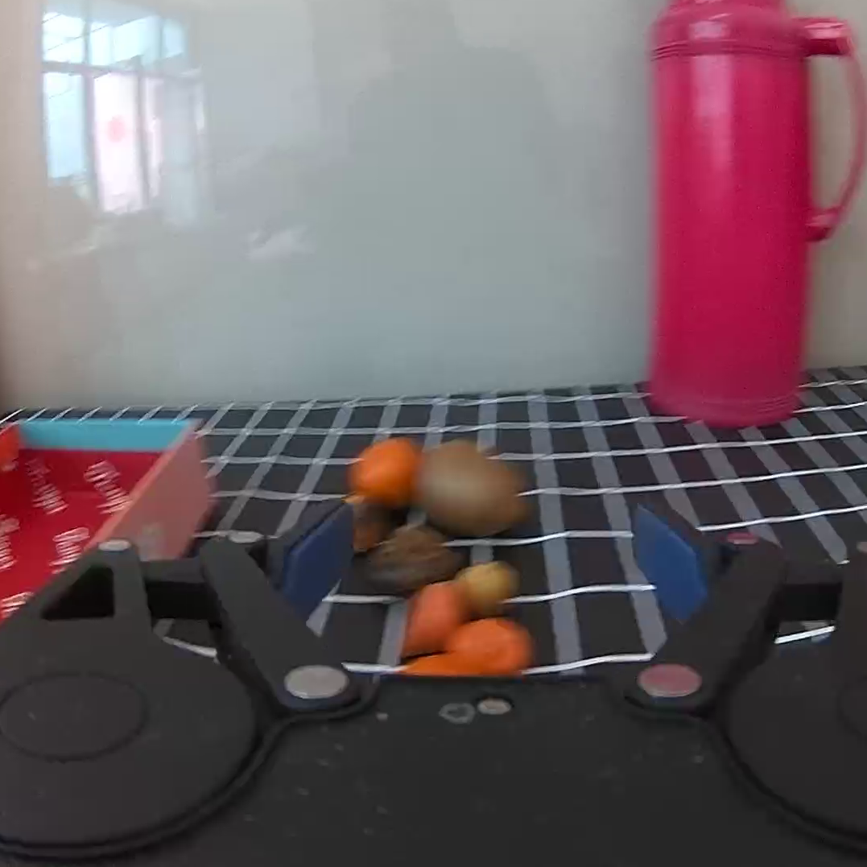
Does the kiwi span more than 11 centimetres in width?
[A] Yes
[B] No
B
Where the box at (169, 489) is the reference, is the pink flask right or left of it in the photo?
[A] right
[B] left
A
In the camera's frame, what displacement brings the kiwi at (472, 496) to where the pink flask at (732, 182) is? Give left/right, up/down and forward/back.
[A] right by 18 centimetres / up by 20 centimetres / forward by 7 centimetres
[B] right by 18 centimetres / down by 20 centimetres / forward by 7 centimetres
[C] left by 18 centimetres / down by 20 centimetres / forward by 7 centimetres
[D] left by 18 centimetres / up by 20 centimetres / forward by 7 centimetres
A
